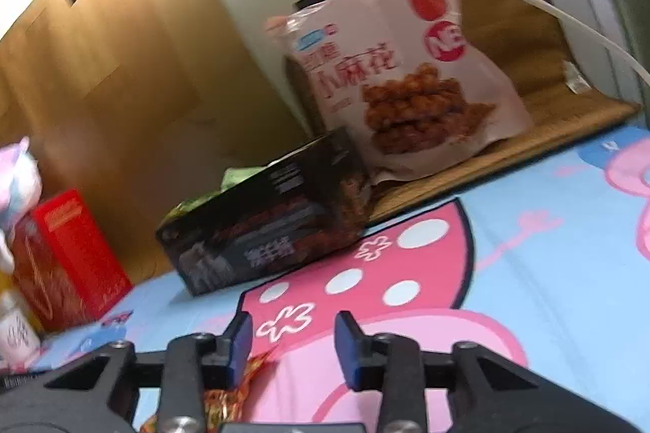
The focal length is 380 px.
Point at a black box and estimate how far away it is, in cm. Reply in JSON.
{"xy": [271, 221], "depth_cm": 31.0}
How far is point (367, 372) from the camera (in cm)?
9.1
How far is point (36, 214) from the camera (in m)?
0.448
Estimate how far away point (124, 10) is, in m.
0.429
